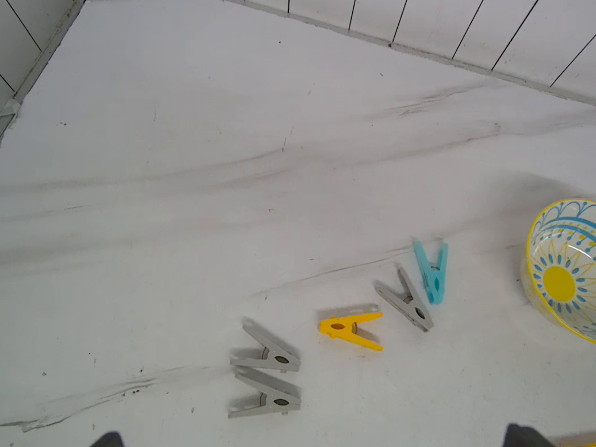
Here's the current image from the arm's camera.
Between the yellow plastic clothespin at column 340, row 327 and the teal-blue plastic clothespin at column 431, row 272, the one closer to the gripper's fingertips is the yellow plastic clothespin.
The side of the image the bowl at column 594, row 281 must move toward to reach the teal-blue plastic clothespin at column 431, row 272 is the left.
